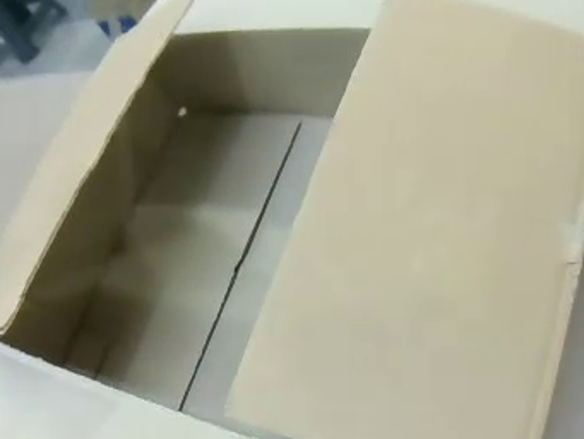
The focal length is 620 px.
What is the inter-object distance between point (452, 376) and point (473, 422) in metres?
0.020

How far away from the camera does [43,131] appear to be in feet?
2.034

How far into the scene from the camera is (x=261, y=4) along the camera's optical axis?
431mm

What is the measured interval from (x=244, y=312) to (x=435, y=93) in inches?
8.00

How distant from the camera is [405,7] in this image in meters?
0.318

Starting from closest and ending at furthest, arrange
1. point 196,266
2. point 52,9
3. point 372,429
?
point 372,429
point 196,266
point 52,9

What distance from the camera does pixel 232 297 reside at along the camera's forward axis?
42.6 cm

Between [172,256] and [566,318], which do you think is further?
[172,256]

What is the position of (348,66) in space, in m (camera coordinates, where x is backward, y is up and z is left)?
(-0.414, 0.105, -0.037)

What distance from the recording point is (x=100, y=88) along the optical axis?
40.3cm

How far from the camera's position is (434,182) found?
10.65 inches

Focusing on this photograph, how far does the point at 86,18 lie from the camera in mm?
2365

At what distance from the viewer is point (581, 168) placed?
0.877 ft

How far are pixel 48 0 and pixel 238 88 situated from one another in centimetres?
229.7

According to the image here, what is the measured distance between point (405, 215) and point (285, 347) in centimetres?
7.7

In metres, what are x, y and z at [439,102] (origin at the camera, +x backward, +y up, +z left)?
(-0.289, 0.057, -0.069)

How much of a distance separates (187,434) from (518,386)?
0.504ft

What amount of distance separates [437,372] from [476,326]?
26 mm

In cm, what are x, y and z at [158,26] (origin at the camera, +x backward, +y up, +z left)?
(-38.3, 12.5, 8.6)

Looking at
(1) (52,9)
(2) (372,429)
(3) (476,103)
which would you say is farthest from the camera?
(1) (52,9)

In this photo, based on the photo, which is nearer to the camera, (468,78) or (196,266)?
(468,78)

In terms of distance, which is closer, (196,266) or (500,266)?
(500,266)

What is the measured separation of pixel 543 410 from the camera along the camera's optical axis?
0.224 meters
